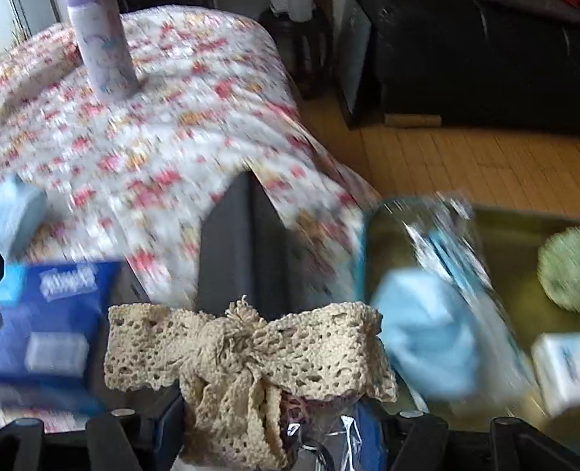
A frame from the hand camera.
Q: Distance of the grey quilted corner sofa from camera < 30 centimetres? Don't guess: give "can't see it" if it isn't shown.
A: can't see it
Q: Find the distance between the spot at 378,173 and the camera.
A: 98.9 centimetres.
Q: Locate the lilac bottle and estimate the distance from the camera (cm). Don't guess: give "can't see it" if it isn't shown.
A: 101,39, 46.5 centimetres
Q: Which one is farther, camera-wise: the spot at 34,1 or the flowered cloth at 151,145? Don't guess: give "can't see it" if it isn't shown.
A: The spot at 34,1.
